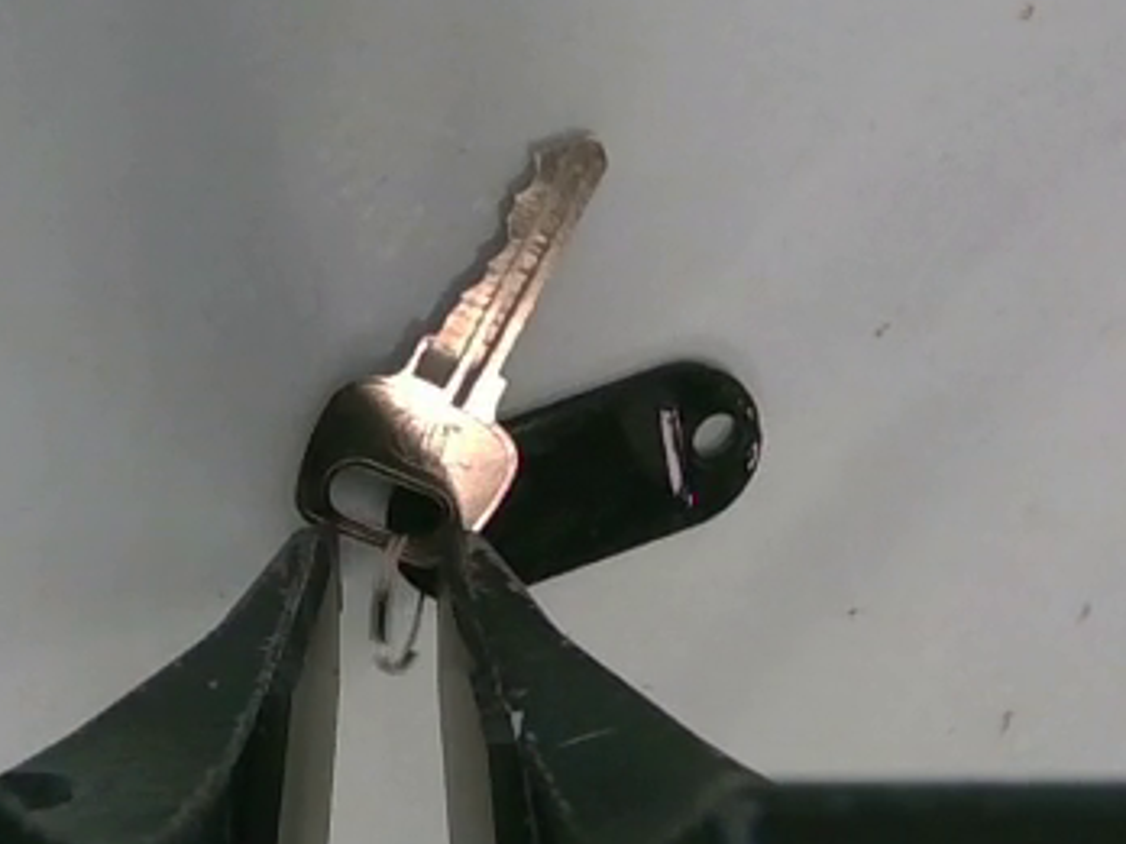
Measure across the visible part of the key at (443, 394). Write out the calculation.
Physical size ≈ 5.2 cm
Opposite edges: (370, 540), (570, 141)
Size in pixels = √((570 - 370)² + (540 - 141)²) = 446 px
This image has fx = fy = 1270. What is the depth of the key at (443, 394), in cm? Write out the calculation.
Depth = focal length · physical size / size in pixels = 1270 · 5.2 / 446 = 14.8 cm
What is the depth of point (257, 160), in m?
0.133
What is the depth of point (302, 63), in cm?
13.0
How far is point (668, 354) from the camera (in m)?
0.155
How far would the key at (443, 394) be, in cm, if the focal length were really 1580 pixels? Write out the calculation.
Depth = focal length · physical size / size in pixels = 1580 · 5.2 / 446 = 18.4 cm
